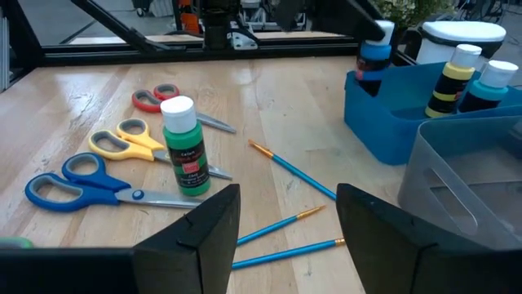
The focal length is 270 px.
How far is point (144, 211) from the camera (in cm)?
25.5
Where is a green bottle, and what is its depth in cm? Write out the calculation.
Pixel: (185, 147)
Opposite edges: (167, 149), (203, 143)
Apparent size = √((203 − 167)² + (149 − 143)²) = 36 px
True size ≈ 3.2 cm
Distance from the camera = focal length × true size ÷ apparent size = 270 × 3.2 ÷ 36 = 24.0 cm
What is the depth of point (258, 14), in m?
2.014
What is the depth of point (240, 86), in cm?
46.4
